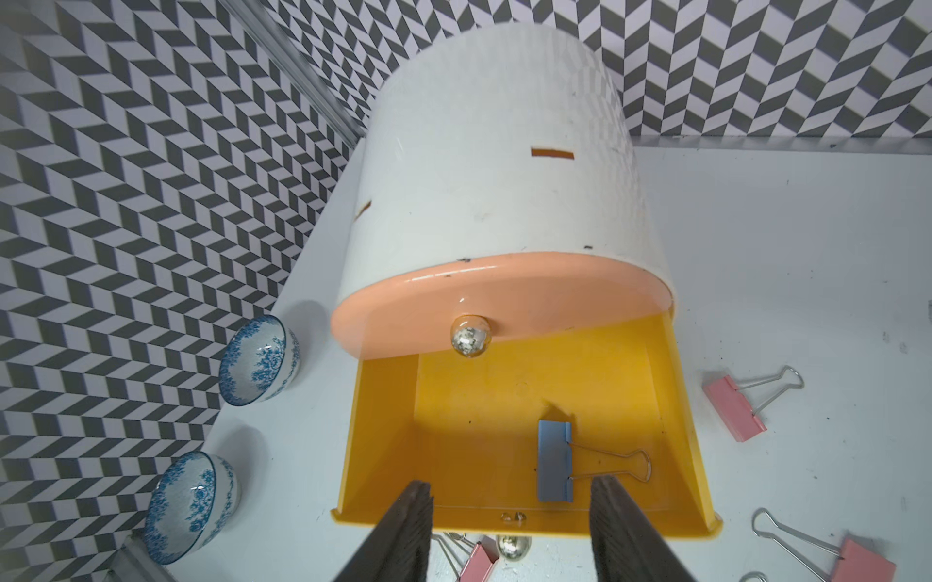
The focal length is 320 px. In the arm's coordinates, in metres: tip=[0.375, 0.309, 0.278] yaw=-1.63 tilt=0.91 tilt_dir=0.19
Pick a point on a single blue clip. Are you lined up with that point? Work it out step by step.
Single blue clip: at (554, 460)
Spot straight below the gripper: (559, 469)
Offset right in the image ≈ -0.003 m
Offset up in the image ≈ 0.005 m
Image right, in the arm's axes = (cos(yaw), sin(yaw)) = (cos(-1.63), sin(-1.63)) = (-0.059, -0.998)
Image up, in the arm's axes = (-sin(yaw), cos(yaw)) = (0.998, -0.059)
Move = offset right × image right + offset up × image up = -0.003 × (-0.059, -0.998) + 0.005 × (0.998, -0.059) = (0.005, 0.003) m
Goal = tip + move = (0.375, 0.309) + (0.005, 0.003) = (0.380, 0.312) m
Distance to move = √(0.005² + 0.003²) = 0.006 m
Lined up (within 0.02 m)? 0.006 < 0.02, so yes
